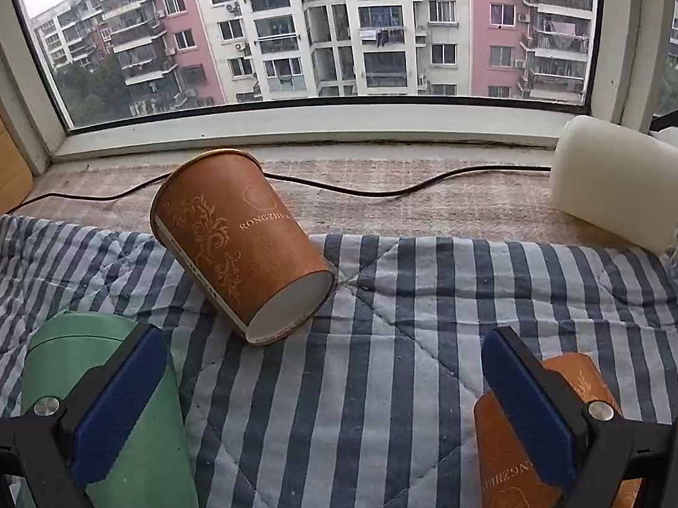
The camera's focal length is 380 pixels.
If the brown paper cup had been mistakenly moved to exactly where the white block near (622, 184) is, which way would it need to go back in the image, left or right? left
If the white block near (622, 184) were in the middle of the frame, which direction, right or left, would the camera turn to put the brown paper cup there instead? left
